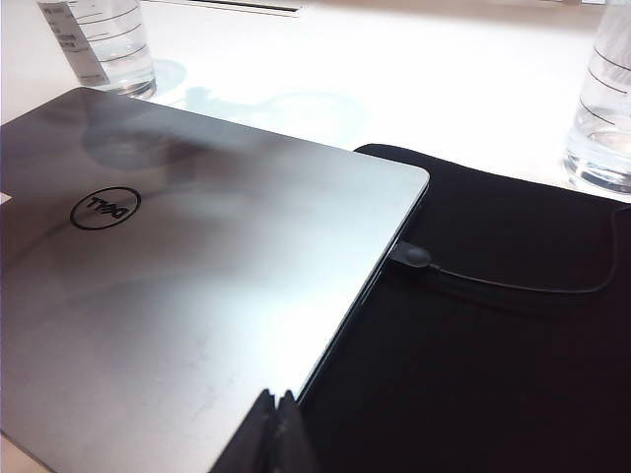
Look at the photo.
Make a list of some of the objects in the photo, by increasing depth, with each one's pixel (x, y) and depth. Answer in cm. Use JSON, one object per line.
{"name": "black desk mat", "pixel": [435, 372], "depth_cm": 19.3}
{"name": "silver Dell laptop", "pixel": [164, 269], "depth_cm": 22.3}
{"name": "black USB cable", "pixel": [408, 254], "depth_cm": 23.2}
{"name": "clear water bottle", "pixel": [598, 144], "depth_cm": 27.0}
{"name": "clear water bottle", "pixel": [105, 45], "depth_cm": 36.9}

